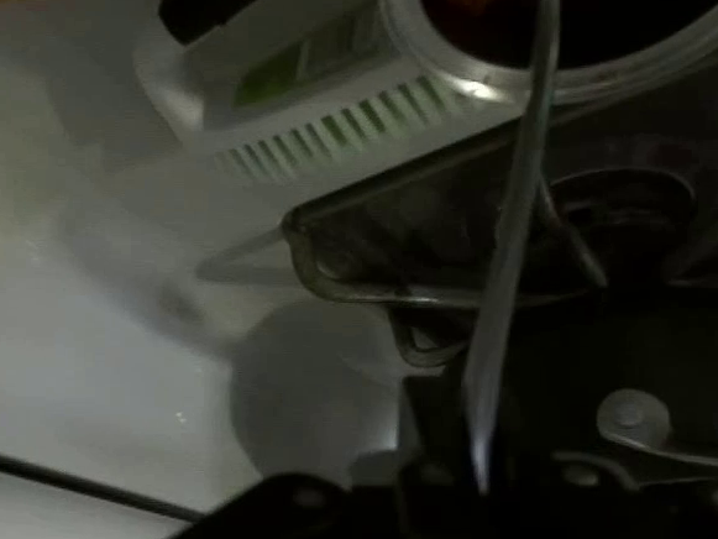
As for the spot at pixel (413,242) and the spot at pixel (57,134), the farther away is the spot at pixel (413,242).
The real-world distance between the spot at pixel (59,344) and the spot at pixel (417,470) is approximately 258 millimetres.
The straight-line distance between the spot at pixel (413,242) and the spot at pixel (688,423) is 132 millimetres.
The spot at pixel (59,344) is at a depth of 352 millimetres.
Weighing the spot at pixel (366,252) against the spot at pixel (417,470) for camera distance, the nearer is the spot at pixel (417,470).
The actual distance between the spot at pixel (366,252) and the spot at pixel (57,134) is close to 142 millimetres.
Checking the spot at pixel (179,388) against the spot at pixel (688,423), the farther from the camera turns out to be the spot at pixel (179,388).
